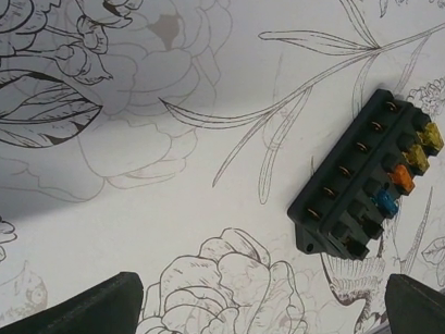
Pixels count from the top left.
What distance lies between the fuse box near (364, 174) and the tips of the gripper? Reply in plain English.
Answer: Looks like 4.5 inches.
